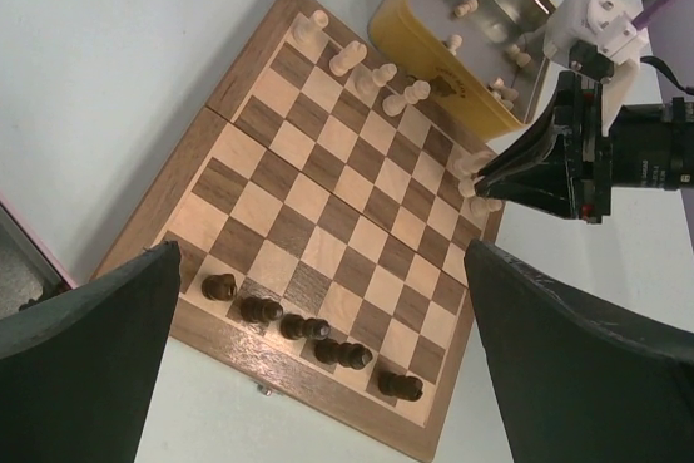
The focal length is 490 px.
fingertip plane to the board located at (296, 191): 146 millimetres
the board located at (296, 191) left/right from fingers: 21 millimetres left
